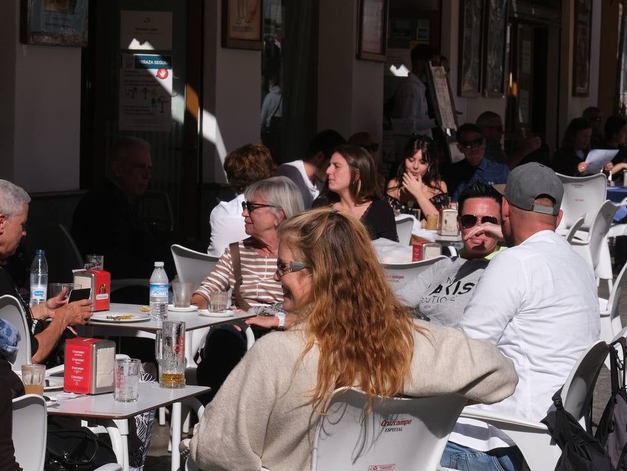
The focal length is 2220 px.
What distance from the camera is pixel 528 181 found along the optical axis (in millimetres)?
8082

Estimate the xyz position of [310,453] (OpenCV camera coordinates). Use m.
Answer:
(-0.01, 0.58, 5.93)

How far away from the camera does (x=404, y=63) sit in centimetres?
2783

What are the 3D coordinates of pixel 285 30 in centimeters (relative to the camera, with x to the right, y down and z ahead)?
(-27, -198, 2140)

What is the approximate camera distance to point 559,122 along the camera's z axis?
36022 millimetres

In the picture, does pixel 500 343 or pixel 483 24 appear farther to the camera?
pixel 483 24

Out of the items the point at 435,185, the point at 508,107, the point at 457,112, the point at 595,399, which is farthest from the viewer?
the point at 508,107

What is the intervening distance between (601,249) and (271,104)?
4.43m

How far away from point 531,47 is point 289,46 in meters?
14.1

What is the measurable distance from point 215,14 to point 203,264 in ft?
22.3

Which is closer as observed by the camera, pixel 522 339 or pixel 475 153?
pixel 522 339

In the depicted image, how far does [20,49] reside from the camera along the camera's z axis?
1411 centimetres

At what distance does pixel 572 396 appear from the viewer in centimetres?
713

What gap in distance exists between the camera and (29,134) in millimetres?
14413

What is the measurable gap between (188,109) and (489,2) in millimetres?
11407

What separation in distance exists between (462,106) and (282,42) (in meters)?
6.83

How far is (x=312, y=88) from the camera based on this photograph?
22.5 m

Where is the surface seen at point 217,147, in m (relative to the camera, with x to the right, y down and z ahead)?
(-0.79, -0.72, 18.28)

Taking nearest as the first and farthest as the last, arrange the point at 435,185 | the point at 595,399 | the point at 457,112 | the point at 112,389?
the point at 112,389 < the point at 595,399 < the point at 435,185 < the point at 457,112

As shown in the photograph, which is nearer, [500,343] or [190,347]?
[500,343]

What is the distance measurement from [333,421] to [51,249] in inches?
340

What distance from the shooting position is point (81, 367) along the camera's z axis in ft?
23.8

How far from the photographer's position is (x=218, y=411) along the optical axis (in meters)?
5.86
